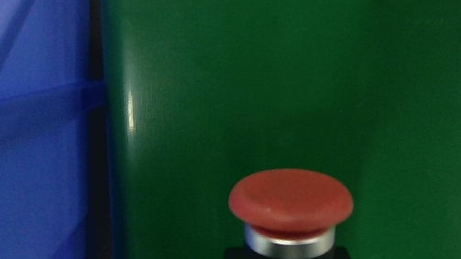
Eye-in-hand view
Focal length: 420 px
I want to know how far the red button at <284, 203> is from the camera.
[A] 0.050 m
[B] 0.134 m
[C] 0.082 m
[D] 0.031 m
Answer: [B] 0.134 m
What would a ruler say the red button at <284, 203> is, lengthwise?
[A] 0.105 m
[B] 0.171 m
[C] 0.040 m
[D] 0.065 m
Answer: [C] 0.040 m
